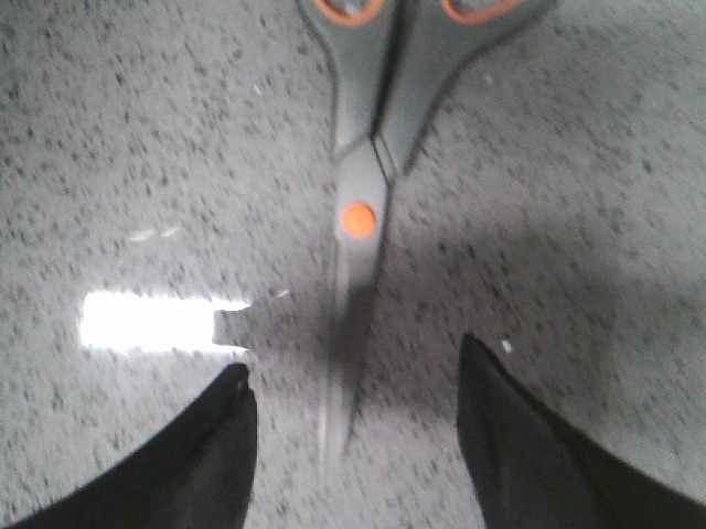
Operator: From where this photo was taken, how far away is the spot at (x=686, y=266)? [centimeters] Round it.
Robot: 17 cm from the camera.
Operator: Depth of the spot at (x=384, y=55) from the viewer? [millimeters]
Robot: Looks like 157 mm.
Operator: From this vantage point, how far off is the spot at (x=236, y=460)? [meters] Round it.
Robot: Roughly 0.10 m.
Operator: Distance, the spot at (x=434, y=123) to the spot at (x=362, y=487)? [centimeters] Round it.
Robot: Just about 12 cm.
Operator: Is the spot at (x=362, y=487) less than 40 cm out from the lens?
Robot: Yes.
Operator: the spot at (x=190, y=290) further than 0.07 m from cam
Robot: Yes.
